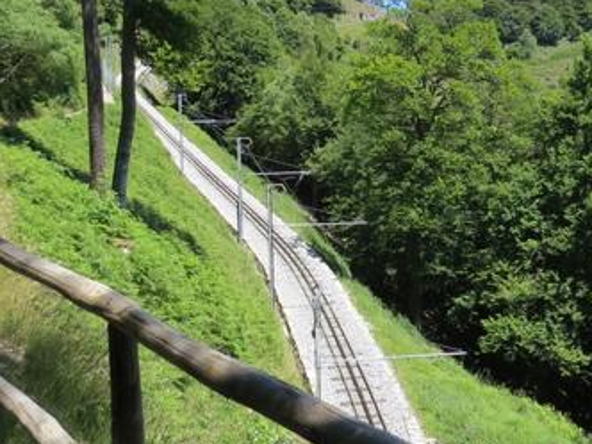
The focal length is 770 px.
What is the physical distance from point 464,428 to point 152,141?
24642mm

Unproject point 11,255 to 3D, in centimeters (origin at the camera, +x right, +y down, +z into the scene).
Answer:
(-140, 16, 378)

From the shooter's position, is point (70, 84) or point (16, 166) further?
point (70, 84)

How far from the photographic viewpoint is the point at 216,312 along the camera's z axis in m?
16.1

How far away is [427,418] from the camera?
21.7 m

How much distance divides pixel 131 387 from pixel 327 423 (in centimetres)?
108

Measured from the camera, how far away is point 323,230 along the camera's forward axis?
4848cm

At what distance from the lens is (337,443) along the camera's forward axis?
210cm

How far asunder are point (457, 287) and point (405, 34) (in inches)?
472

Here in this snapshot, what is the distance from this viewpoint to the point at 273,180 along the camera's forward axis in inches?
2497

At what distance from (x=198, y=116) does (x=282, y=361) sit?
58.6 m

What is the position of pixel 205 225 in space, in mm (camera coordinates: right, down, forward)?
(-3351, 113, 28576)

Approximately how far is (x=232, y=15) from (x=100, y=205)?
211ft

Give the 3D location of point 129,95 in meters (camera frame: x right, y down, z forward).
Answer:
(-4.19, -3.18, 19.05)

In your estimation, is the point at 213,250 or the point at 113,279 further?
the point at 213,250

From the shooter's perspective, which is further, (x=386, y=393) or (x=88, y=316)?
(x=386, y=393)

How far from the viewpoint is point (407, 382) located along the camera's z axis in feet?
77.5

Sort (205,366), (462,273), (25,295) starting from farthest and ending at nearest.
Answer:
(462,273)
(25,295)
(205,366)

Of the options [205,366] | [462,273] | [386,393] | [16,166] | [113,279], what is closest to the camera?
[205,366]

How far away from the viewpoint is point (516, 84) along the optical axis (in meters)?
35.3

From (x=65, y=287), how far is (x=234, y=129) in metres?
66.0

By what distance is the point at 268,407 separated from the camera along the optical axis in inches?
90.7

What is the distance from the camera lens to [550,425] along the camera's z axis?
23587mm
